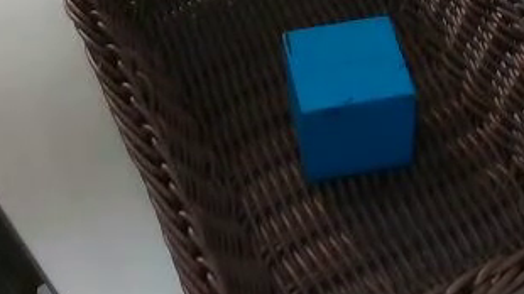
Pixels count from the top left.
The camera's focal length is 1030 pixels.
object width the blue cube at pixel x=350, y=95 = 5.5 centimeters
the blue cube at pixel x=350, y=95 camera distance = 44.1 centimeters
